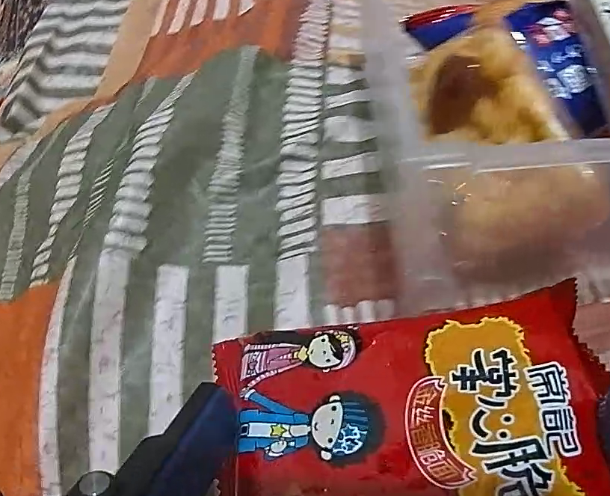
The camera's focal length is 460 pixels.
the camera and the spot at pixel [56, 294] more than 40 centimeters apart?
no
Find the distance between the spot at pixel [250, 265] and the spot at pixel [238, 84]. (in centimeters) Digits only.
9.6
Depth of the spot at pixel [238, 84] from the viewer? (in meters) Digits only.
0.215
